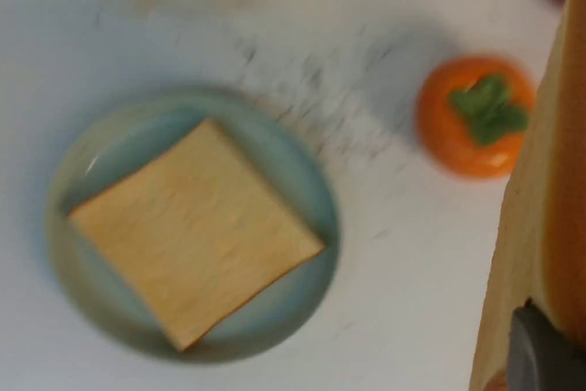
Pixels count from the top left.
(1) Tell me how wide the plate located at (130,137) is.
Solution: about 18.5 cm
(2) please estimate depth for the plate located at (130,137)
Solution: about 35.7 cm
